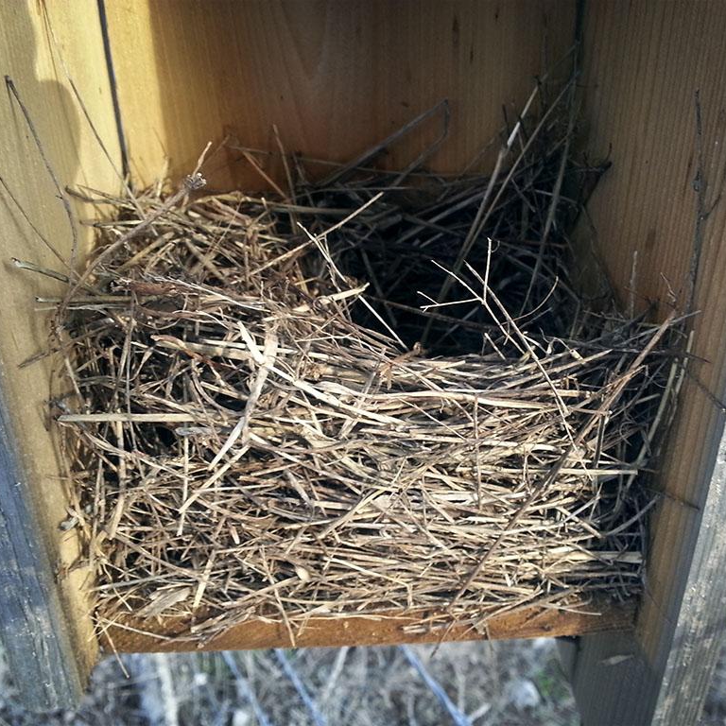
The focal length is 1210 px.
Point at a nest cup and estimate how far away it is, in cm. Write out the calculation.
Location: (361, 398)
Opposite edges: (66, 432), (676, 359)
Apparent span = sqrt((676 - 66)^2 + (432 - 359)^2) = 614 px
Physical span ≈ 14.0 cm
Distance = focal length * physical span / apparent span = 1210 * 14.0 / 614 = 27.6 cm
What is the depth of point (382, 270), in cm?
33.5
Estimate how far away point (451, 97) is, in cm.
32.8
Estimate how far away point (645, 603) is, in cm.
28.7
